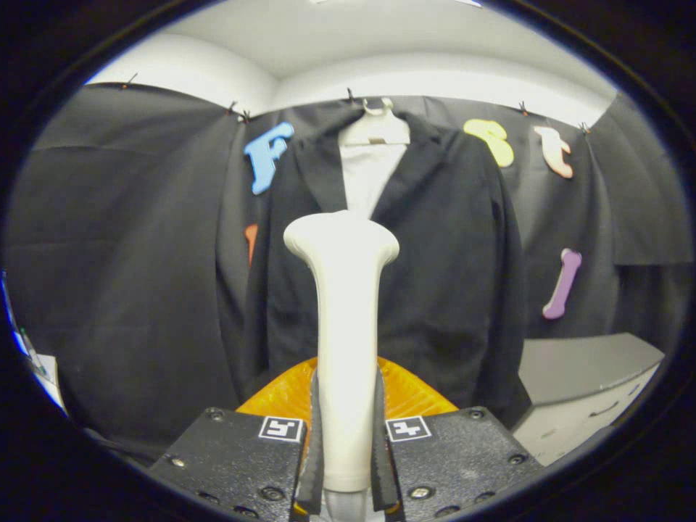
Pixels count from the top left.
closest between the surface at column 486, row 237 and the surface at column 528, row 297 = The surface at column 486, row 237
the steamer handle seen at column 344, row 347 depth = 11 cm
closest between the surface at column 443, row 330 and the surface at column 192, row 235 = The surface at column 443, row 330
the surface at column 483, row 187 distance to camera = 30 cm
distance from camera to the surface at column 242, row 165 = 94 cm
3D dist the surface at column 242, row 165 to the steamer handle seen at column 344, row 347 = 112 cm
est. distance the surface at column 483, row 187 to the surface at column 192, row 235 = 98 cm
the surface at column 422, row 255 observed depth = 30 cm
